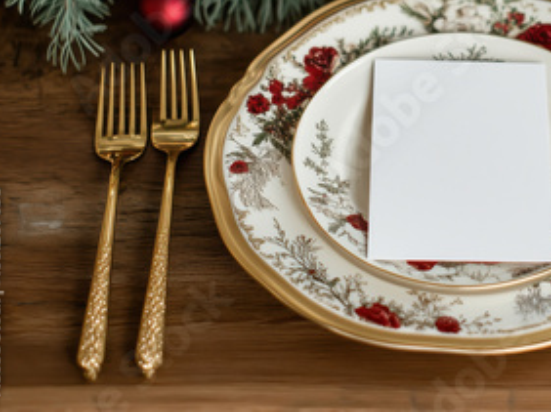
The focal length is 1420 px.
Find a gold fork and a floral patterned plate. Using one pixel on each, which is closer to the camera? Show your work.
Gold fork: pixel (172, 143), depth ≈ 77.7 cm
Floral patterned plate: pixel (417, 305), depth ≈ 70.4 cm
Compare the depths: 70.4 < 77.7
Answer: floral patterned plate
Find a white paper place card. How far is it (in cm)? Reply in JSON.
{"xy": [460, 163], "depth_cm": 77.0}
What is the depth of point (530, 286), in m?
0.713
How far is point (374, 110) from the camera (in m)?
0.782
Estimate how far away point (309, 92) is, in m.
0.786
